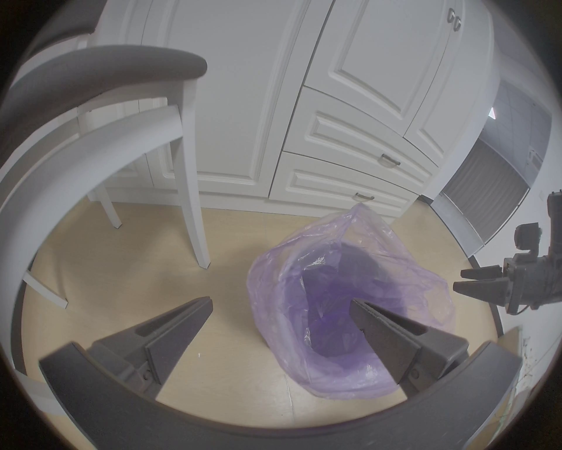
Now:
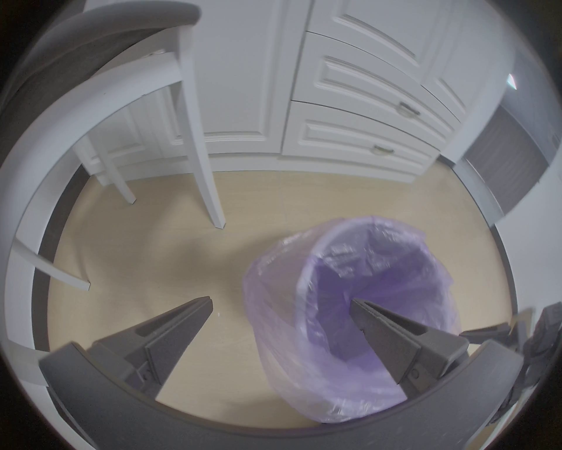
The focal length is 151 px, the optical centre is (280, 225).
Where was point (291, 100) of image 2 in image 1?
[282, 151]
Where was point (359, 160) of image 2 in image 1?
[341, 206]
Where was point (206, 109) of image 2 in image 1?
[202, 149]
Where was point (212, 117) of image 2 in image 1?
[206, 158]
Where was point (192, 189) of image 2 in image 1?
[179, 224]
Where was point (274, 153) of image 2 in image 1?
[262, 197]
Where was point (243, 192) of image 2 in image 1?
[229, 232]
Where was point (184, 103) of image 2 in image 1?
[183, 157]
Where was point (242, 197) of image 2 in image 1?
[227, 237]
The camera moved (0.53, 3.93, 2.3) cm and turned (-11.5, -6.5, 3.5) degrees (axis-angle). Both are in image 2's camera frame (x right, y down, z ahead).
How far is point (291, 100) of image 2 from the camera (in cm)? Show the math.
In image 1: (282, 151)
Lens distortion: too large to triangulate
Estimated depth ≈ 33.1 cm
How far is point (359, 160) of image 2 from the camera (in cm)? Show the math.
In image 1: (341, 206)
Lens distortion: too large to triangulate
Estimated depth ≈ 53.1 cm
